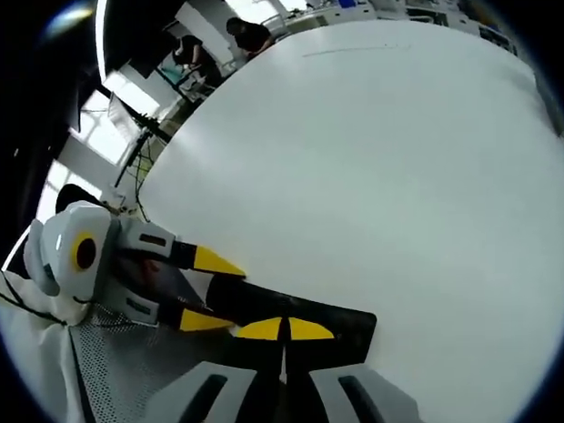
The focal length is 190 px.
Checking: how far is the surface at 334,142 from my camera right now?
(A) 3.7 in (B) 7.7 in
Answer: (B)
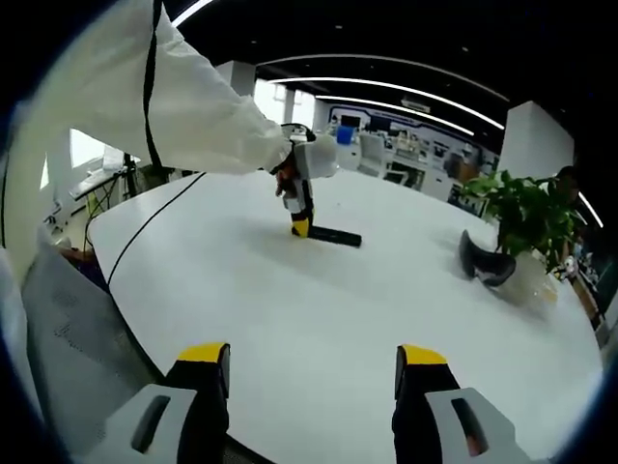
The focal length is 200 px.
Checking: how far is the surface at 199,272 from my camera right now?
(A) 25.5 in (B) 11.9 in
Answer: (B)
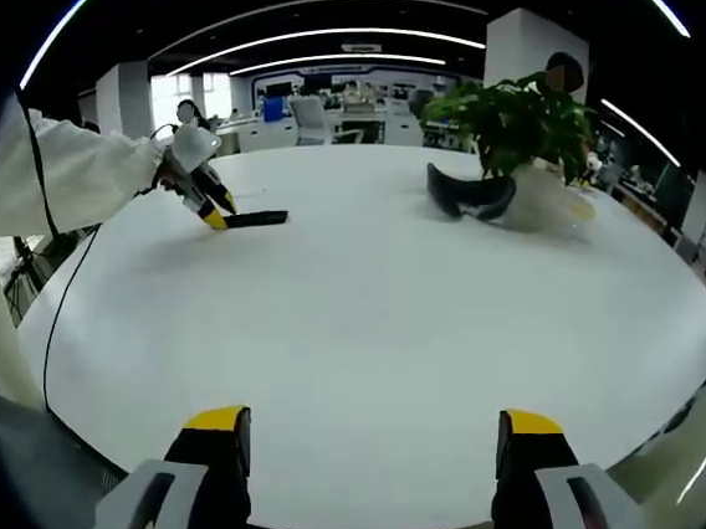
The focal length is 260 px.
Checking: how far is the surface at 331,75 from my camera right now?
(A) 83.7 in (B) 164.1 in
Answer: (B)
